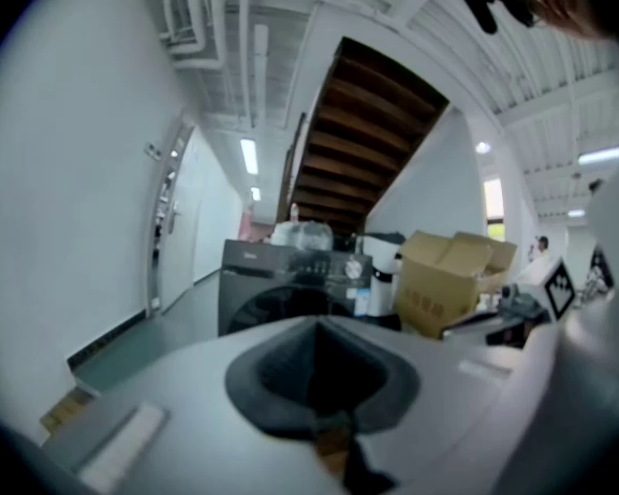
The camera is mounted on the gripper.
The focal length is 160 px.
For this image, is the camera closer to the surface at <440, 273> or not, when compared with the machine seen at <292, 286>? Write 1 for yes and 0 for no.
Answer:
0
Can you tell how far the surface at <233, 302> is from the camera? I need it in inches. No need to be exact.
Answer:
21
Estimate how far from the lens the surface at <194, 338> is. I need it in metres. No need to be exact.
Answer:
1.10
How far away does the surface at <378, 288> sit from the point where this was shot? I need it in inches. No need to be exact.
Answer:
55
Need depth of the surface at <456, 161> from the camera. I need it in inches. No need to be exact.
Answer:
44
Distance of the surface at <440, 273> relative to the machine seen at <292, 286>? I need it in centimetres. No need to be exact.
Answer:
78
